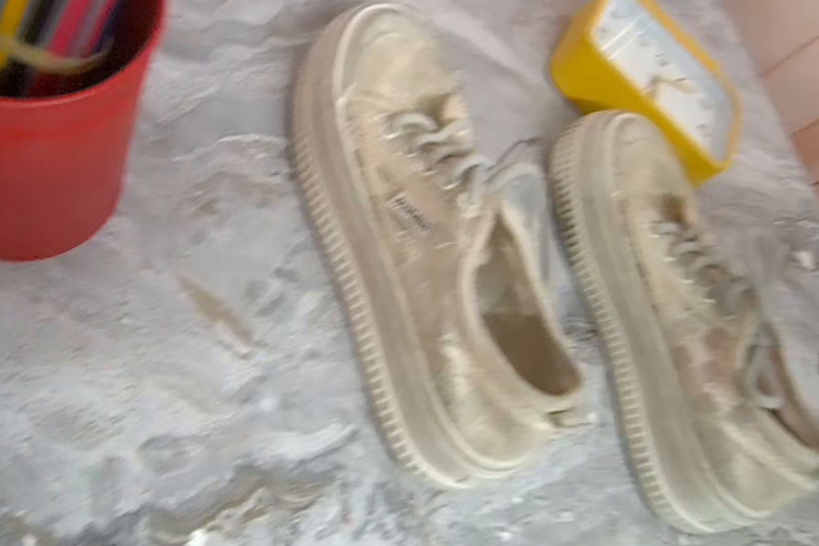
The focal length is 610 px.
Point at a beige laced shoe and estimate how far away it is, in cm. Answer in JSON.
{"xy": [471, 375], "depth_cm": 25.9}
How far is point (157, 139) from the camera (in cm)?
30.6
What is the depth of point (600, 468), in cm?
34.9
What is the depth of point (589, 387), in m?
0.37
